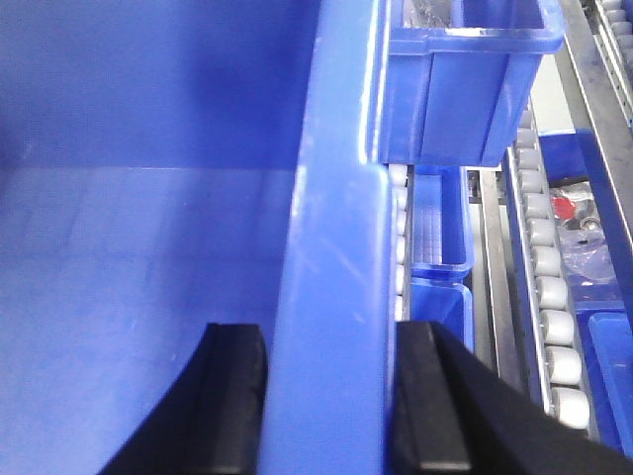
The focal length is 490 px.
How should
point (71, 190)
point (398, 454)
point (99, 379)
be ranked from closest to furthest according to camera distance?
1. point (398, 454)
2. point (99, 379)
3. point (71, 190)

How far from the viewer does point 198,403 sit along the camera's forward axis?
0.086 metres

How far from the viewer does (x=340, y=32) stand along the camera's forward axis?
0.133 metres

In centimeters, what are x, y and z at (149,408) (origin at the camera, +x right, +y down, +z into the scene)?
(-8.3, 9.4, 24.6)

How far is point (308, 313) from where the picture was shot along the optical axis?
0.305 ft

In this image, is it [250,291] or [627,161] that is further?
[627,161]

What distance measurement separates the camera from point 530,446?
0.068m

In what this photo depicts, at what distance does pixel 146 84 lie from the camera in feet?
0.853

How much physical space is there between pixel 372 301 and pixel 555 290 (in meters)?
0.429

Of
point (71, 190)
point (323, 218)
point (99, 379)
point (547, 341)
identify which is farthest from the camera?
point (547, 341)

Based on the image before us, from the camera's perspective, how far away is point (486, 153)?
537 mm

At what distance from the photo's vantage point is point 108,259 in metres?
0.294

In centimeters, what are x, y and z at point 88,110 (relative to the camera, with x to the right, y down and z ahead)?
(-13.0, -6.3, 28.1)

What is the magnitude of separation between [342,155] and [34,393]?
0.242 m

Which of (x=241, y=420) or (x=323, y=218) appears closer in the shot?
(x=241, y=420)

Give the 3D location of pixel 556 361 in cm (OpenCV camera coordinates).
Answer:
(19.9, 11.7, 40.9)

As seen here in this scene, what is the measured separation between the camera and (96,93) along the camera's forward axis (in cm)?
26.9

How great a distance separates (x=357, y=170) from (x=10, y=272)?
0.271 metres

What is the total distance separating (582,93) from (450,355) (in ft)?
1.789

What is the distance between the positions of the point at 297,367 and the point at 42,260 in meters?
0.266

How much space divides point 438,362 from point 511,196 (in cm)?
53.0

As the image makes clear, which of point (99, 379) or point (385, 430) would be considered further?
point (99, 379)

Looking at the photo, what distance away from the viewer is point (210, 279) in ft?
0.925
